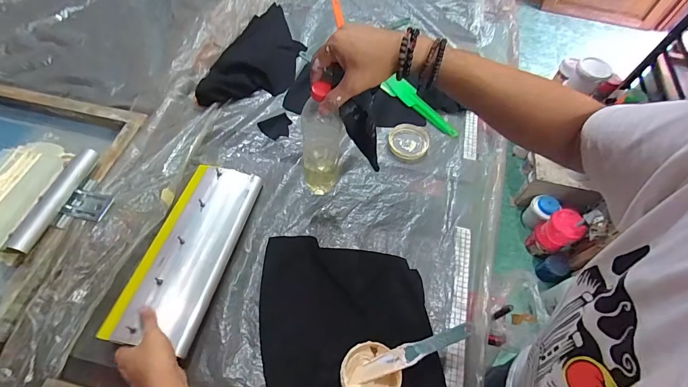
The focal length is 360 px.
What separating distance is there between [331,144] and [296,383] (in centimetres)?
45.8

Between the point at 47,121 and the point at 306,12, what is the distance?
2.360ft

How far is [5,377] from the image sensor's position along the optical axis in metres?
0.514

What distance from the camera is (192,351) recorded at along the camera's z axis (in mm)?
575

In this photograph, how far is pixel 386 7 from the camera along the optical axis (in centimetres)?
109.8

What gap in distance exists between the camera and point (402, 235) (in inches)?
27.85

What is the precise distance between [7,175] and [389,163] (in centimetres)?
78.0

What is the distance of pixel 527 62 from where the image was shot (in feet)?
8.076

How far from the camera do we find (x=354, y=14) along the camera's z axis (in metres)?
1.079

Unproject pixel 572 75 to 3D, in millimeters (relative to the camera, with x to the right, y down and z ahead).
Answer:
(918, -474, 1434)

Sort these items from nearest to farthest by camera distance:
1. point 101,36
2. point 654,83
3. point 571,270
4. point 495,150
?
point 495,150, point 101,36, point 571,270, point 654,83

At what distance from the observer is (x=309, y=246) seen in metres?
0.681

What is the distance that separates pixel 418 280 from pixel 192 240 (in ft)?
1.362

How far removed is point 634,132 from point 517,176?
4.796ft

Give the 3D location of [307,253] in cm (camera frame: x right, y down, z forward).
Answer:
(-7.0, 11.4, 67.8)

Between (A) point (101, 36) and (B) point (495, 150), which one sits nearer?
(B) point (495, 150)

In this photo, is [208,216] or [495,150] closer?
[208,216]

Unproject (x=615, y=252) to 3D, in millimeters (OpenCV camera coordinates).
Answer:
(250, 55, 329)

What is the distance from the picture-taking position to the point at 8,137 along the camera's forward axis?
0.775 meters

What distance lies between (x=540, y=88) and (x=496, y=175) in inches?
13.14

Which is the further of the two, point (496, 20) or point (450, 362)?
point (496, 20)

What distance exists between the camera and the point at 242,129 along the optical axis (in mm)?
815

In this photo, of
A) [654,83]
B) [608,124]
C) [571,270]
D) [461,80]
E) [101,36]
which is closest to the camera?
[608,124]
